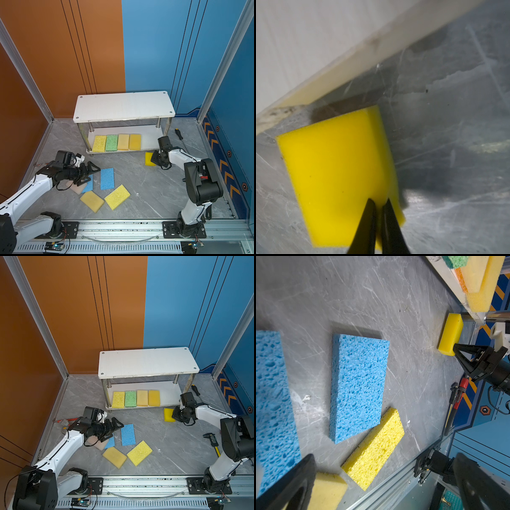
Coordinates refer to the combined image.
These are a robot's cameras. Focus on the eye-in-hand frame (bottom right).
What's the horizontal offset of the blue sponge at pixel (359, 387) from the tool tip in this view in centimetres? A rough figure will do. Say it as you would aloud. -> Three centimetres left
